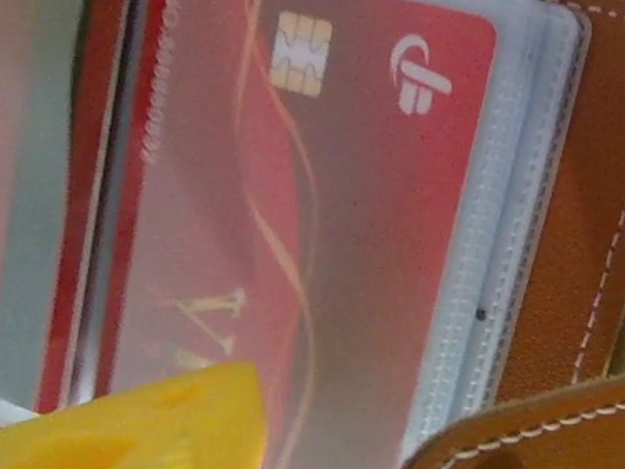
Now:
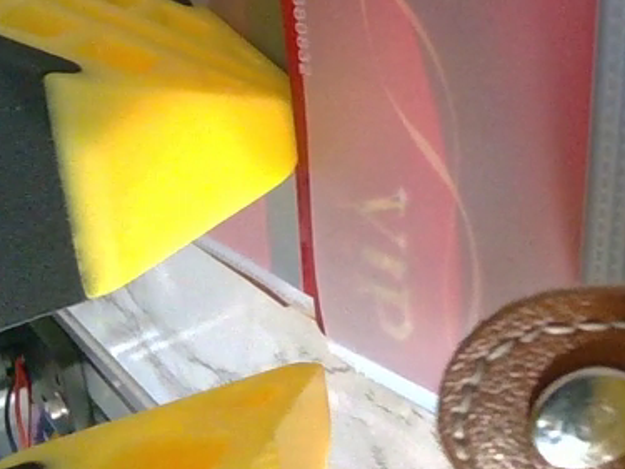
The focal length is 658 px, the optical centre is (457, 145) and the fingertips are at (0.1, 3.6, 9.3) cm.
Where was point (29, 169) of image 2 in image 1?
out of view
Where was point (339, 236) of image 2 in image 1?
[148, 336]
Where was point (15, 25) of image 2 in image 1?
out of view
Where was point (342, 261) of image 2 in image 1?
[145, 363]
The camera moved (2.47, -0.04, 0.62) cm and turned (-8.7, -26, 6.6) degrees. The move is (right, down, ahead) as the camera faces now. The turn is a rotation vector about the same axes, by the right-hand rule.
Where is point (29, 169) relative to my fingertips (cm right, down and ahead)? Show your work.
Match in image 1: out of view, so can't triangulate
Estimated depth ≈ 8.9 cm
Right of the camera = (x - centre x) * depth / focal length = (29 - 457) * 8.9 / 658 = -5.8 cm
Down from the camera = (y - centre y) * depth / focal length = (169 - 145) * 8.9 / 658 = 0.3 cm
Offset = (right, down, depth) - fingertips = (-5.8, 0.3, 8.9) - (0.1, 3.6, 9.3) = (-5.9, -3.3, -0.4) cm
Would closing now pinch that exact spot? no
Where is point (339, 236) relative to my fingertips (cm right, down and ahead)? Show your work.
Match in image 1: (148, 336)
Lens distortion: small
With the camera's turn undone = (148, 336) rotated by (8.7, 26, -6.6) degrees = (486, 232)
Shift in x = 486 - 339 = 147 px
Pixels from centre = 486 - 457 = 29 px
Depth = (focal length * move right - pixels from centre * move ahead) / shift = (658 * 2.47 - 29 * 0.62) / 147 = (1625.26 - 17.98) / 147 = 1607.28 / 147 = 10.9 cm
Right of the camera = (x - centre x) * depth / focal length = (339 - 457) * 10.9 / 658 = -2.0 cm
Down from the camera = (y - centre y) * depth / focal length = (236 - 145) * 10.9 / 658 = 1.5 cm
Offset = (right, down, depth) - fingertips = (-2.0, 1.5, 10.9) - (0.1, 3.6, 9.3) = (-2.1, -2.1, 1.6) cm
Would closing now pinch that exact spot? no
